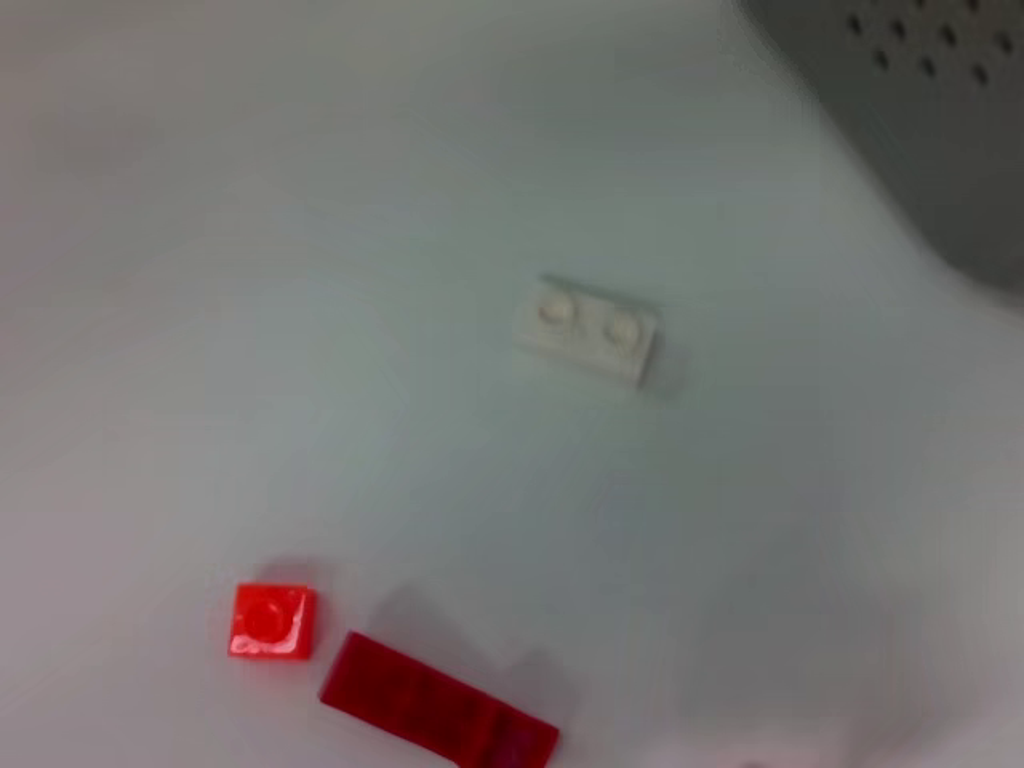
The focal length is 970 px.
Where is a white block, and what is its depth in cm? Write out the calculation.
Pixel: (589, 332)
Opposite edges: (523, 307), (650, 350)
Apparent size = √((650 − 523)² + (350 − 307)²) = 134 px
Real size ≈ 3.4 cm
Depth = focal length × real size ÷ apparent size = 970 × 3.4 ÷ 134 = 24.6 cm
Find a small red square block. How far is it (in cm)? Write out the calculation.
Pixel: (274, 620)
Opposite edges: (232, 619), (313, 623)
Apparent size = √((313 − 232)² + (623 − 619)²) = 81 px
Real size ≈ 1.8 cm
Depth = focal length × real size ÷ apparent size = 970 × 1.8 ÷ 81 = 21.6 cm
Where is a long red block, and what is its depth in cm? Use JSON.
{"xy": [437, 722], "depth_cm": 21.3}
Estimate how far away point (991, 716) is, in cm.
21.9
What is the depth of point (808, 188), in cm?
25.5
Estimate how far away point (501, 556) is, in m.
0.23
